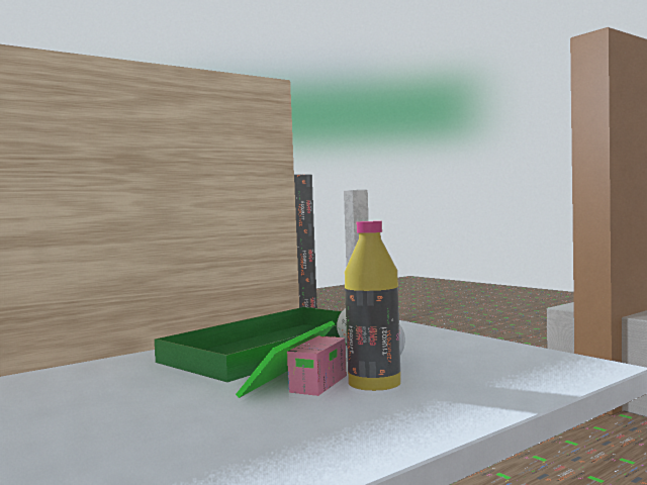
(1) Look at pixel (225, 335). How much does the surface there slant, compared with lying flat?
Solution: 90°
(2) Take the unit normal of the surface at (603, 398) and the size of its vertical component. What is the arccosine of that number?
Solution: 90°
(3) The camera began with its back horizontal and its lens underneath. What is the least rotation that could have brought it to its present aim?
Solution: 87°
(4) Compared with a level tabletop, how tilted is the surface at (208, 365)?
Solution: 90°
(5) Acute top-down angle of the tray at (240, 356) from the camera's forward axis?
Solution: 42°
